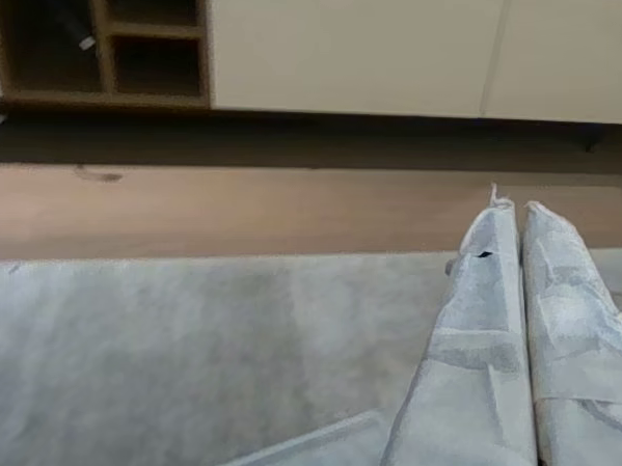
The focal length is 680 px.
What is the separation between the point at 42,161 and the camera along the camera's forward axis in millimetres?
1458

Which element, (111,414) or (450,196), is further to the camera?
(450,196)

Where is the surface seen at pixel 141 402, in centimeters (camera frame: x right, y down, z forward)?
(-22.0, 22.8, 95.3)

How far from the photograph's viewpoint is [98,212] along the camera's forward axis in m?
1.320

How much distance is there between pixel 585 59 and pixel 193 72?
2.759 feet

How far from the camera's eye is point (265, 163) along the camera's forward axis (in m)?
1.493

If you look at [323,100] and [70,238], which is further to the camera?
[323,100]

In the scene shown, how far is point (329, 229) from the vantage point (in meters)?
1.309

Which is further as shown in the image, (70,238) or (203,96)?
(203,96)

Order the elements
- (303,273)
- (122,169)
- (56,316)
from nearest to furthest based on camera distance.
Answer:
(56,316), (303,273), (122,169)

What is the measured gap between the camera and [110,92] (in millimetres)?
1414

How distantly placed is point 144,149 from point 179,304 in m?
0.508

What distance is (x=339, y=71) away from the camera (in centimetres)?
141.5

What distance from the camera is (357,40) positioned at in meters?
1.375

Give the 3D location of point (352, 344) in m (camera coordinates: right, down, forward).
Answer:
(0.065, 0.174, 1.049)

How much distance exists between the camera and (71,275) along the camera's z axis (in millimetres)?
1167

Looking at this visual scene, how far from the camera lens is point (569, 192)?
1.474m

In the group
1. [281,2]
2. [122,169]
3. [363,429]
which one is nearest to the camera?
[363,429]

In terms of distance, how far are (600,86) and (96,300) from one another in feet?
3.743

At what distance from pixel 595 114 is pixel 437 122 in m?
0.399

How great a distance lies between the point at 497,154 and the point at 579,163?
0.709 feet

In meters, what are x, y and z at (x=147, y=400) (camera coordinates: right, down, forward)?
(-0.212, 0.225, 0.953)

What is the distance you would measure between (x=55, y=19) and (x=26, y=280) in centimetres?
58.4
